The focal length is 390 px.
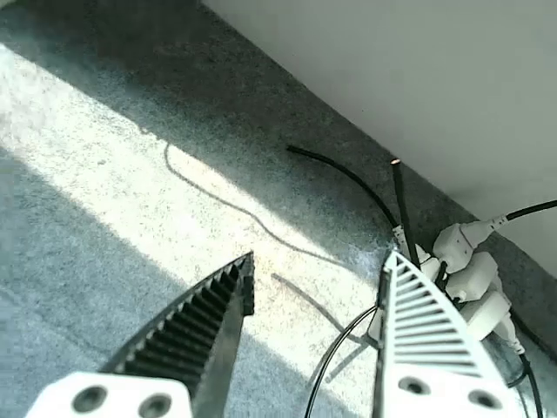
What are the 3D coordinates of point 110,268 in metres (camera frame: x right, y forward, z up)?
(-0.124, 0.290, -0.043)

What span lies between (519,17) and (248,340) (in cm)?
29.8

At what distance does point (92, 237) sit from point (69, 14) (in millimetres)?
210

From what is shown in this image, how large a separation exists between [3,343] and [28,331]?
0.63 inches

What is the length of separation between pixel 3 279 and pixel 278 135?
24.4cm

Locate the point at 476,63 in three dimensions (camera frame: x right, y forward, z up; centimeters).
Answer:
(15.3, 30.7, 11.5)

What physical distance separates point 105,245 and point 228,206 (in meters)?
0.099

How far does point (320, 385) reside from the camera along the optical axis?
0.305 m

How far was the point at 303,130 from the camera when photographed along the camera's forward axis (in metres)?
0.383

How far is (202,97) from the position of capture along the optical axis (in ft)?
1.188

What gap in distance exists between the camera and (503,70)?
30.0 centimetres

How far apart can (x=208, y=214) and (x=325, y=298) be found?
121 mm

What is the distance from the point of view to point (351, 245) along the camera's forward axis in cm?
35.4

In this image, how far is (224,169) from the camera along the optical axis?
1.129 feet

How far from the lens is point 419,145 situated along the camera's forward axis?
0.388m

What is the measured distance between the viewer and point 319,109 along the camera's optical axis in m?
0.399

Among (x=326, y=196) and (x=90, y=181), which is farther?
(x=326, y=196)

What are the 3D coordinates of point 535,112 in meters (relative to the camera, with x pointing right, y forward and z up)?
(0.201, 0.308, 0.077)

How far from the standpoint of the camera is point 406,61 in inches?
13.21

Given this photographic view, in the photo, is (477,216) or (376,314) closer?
(376,314)

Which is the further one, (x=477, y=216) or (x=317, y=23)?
(x=477, y=216)
